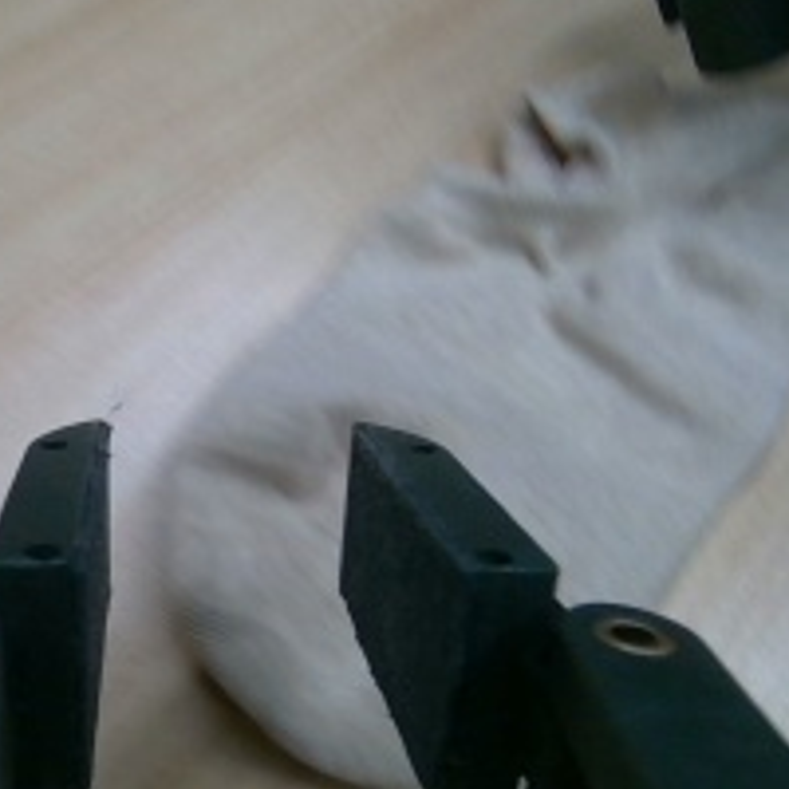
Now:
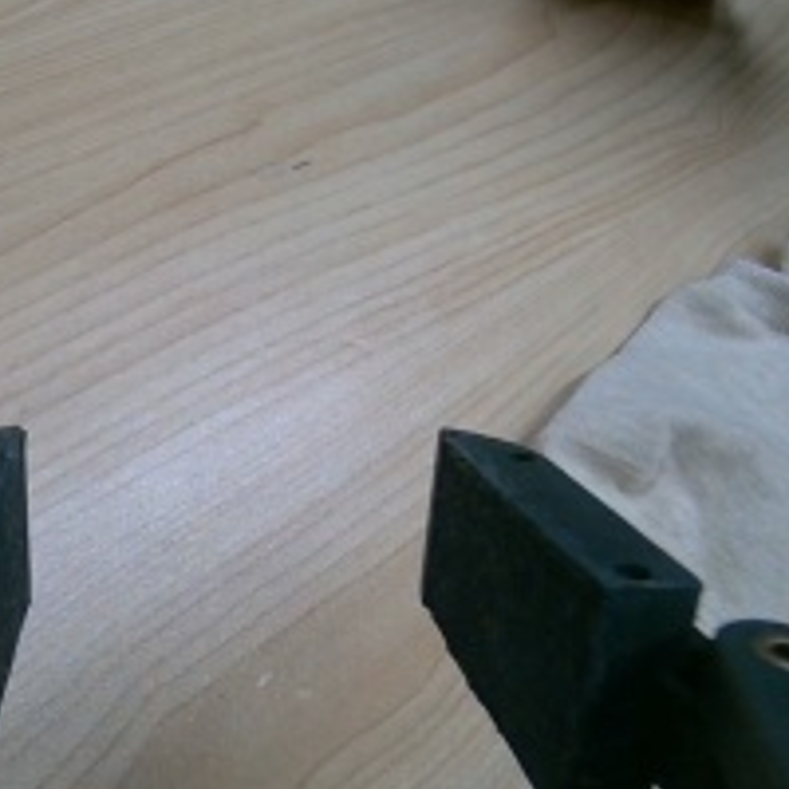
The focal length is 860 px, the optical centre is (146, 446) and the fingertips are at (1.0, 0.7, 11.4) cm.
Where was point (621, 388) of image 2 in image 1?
[290, 367]
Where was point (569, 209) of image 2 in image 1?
[254, 129]
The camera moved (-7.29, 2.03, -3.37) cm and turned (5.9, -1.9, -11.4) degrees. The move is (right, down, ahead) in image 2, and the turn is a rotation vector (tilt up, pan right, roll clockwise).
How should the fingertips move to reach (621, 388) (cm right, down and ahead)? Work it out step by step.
In image 1: (290, 367)
Lens distortion: small
Without the rotation = (290, 367) rotated by (-5.9, 1.9, 11.4) degrees = (323, 488)
Disparity in x = 323 − 621 = -298 px
Pixels from centre = 323 − 146 = 177 px
Depth = (focal length × move right − pixels from centre × move ahead) ÷ disparity = (860 × (-7.29) − 177 × (-3.37)) ÷ (-298) = (-6269.4 − (-596.49)) ÷ (-298) = -5672.91 ÷ (-298) = 19.0 cm
Right of the camera = (x − centre x) × depth ÷ focal length = (621 − 146) × 19.0 ÷ 860 = 10.5 cm
Down from the camera = (y − centre y) × depth ÷ focal length = (388 − 446) × 19.0 ÷ 860 = -1.3 cm
Offset = (right, down, depth) − fingertips = (10.5, -1.3, 19.0) − (1.0, 0.7, 11.4) = (9.5, -2.0, 7.6) cm
Would the fingertips close on that exact spot? no
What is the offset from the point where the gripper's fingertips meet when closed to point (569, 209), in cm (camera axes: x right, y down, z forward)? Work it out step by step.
In image 1: (254, 129)
Lens distortion: small
Without the rotation = (254, 129) rotated by (-5.9, 1.9, 11.4) degrees = (330, 254)
Disparity in x = 330 − 569 = -239 px
Pixels from centre = 330 − 146 = 184 px
Depth = (focal length × move right − pixels from centre × move ahead) ÷ disparity = (860 × (-7.29) − 184 × (-3.37)) ÷ (-239) = (-6269.4 − (-620.08)) ÷ (-239) = -5649.32 ÷ (-239) = 23.6 cm
Right of the camera = (x − centre x) × depth ÷ focal length = (569 − 146) × 23.6 ÷ 860 = 11.6 cm
Down from the camera = (y − centre y) × depth ÷ focal length = (209 − 446) × 23.6 ÷ 860 = -6.5 cm
Offset = (right, down, depth) − fingertips = (11.6, -6.5, 23.6) − (1.0, 0.7, 11.4) = (10.6, -7.2, 12.2) cm
Would the fingertips close on that exact spot? no
